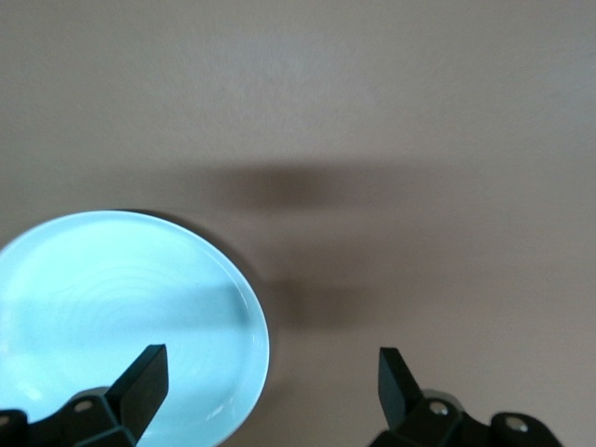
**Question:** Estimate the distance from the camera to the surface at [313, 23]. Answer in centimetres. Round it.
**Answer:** 21

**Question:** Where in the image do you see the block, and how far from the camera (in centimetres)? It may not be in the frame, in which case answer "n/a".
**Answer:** n/a

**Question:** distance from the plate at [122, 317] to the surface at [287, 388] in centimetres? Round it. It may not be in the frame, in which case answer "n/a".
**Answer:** 13

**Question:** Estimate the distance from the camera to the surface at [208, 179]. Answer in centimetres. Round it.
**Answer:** 23

